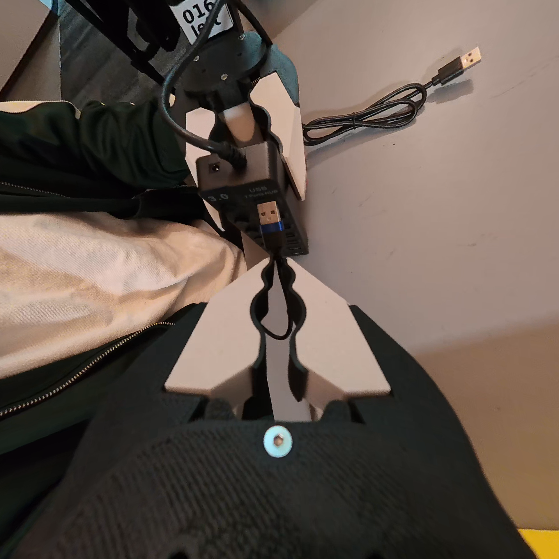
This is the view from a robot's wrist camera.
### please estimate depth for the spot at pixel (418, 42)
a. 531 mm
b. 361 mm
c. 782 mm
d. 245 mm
d

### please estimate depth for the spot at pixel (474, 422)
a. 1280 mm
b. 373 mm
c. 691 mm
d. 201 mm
d

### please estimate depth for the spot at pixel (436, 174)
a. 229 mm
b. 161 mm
a

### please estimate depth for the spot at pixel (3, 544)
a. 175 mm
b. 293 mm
a

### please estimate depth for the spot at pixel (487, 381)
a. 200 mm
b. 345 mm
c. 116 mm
a

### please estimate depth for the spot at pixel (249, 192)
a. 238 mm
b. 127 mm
b

